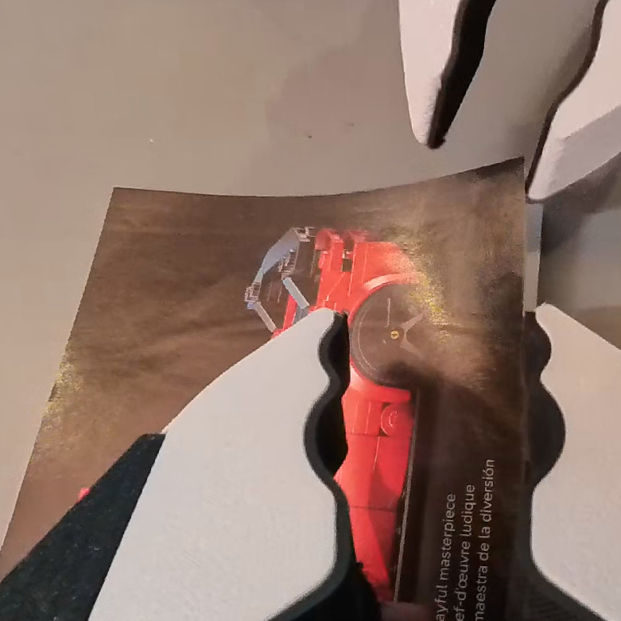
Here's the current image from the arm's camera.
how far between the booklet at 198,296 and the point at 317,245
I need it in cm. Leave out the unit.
3.6
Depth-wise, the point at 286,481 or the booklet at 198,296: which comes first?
point at 286,481
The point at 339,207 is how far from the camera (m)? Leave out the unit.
0.189
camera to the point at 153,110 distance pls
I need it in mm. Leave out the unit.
228
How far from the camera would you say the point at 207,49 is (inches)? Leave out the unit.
9.2
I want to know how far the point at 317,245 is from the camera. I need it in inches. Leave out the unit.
7.3
